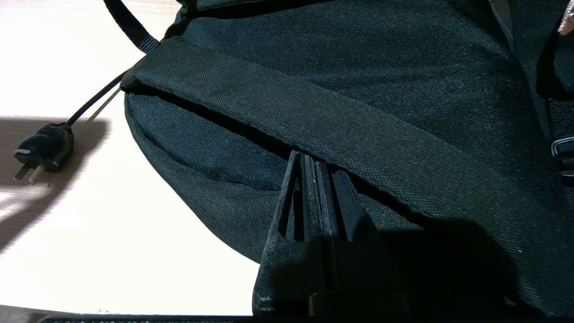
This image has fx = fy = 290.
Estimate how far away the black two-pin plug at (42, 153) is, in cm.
21.9
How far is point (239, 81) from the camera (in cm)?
13.1
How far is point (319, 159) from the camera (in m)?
0.10
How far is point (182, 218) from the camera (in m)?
0.22
